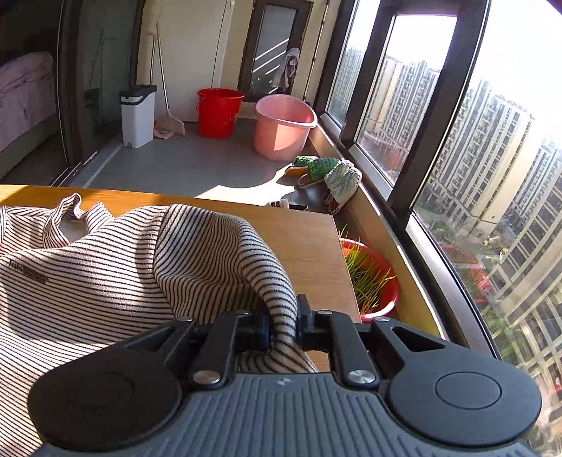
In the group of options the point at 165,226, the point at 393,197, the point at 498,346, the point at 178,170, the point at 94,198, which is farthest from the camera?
the point at 178,170

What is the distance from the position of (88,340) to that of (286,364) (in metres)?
0.127

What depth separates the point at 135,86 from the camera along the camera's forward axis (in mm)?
1263

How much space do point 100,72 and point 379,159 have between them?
1.985 metres

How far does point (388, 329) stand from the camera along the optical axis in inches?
3.13

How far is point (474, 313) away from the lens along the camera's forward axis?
1.927 ft

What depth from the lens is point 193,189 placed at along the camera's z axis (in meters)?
1.163

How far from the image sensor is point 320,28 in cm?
146.8

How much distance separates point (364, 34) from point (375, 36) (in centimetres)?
38.7

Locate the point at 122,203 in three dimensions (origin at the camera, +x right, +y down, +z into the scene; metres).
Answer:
(-0.188, -0.043, 0.253)

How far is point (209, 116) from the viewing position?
4.982 feet

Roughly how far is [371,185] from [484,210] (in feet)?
1.714

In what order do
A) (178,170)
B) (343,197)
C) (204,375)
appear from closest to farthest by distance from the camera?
1. (204,375)
2. (343,197)
3. (178,170)

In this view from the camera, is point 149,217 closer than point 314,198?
Yes

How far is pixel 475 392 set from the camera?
4.2 cm

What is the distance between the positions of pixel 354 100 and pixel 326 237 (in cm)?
126.8

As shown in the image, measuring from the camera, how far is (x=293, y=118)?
1.624 meters

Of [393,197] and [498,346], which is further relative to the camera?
[393,197]

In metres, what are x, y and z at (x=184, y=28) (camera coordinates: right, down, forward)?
(-0.725, -1.509, 1.283)

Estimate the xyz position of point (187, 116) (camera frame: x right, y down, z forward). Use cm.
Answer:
(-76.3, -95.2, 173.3)

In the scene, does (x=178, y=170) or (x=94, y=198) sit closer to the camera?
(x=94, y=198)

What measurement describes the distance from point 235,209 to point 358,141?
121.7 centimetres

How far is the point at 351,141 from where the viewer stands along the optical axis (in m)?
1.343
